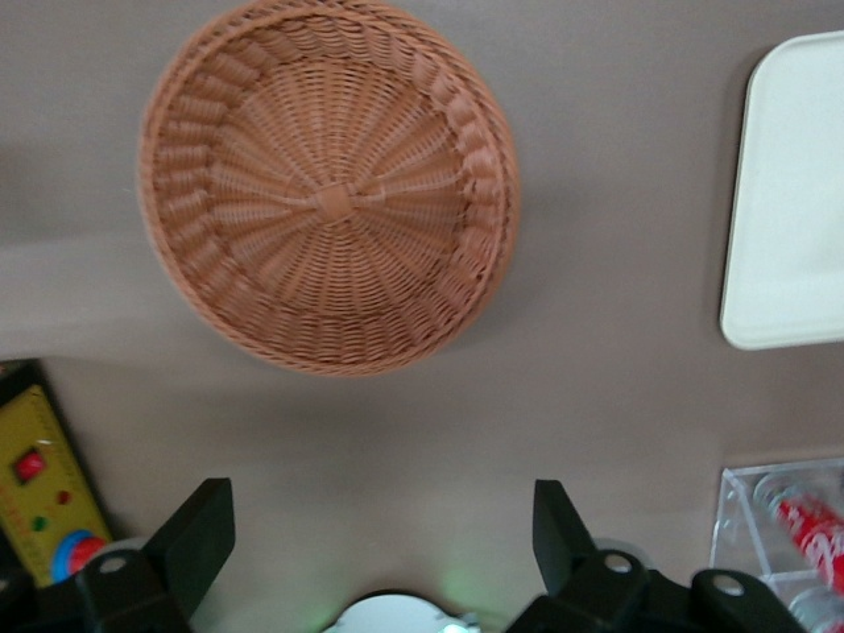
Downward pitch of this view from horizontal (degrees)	68
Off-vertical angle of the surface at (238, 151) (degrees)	83
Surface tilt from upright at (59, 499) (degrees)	0
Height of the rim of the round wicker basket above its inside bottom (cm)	5
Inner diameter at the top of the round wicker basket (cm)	28
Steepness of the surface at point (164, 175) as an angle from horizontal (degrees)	58
